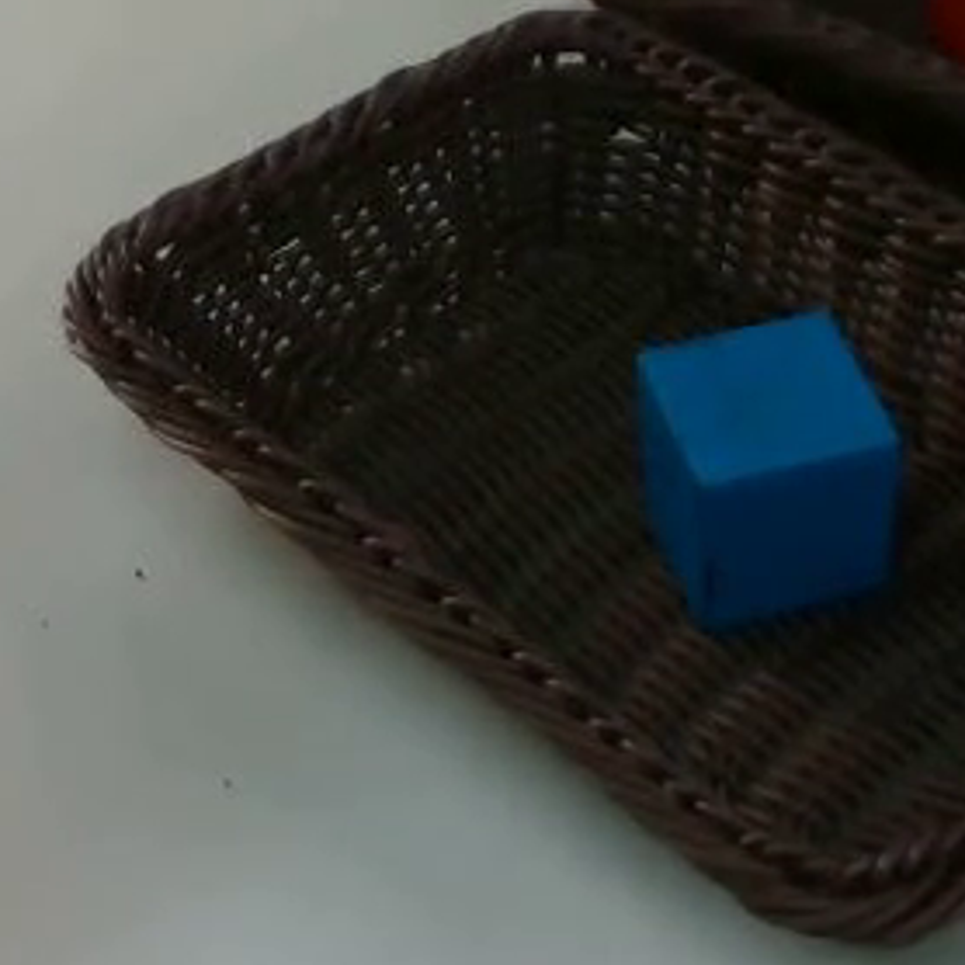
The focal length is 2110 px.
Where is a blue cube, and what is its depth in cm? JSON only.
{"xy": [765, 435], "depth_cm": 48.3}
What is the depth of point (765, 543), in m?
0.491
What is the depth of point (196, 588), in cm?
54.8
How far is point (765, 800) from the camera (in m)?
0.477
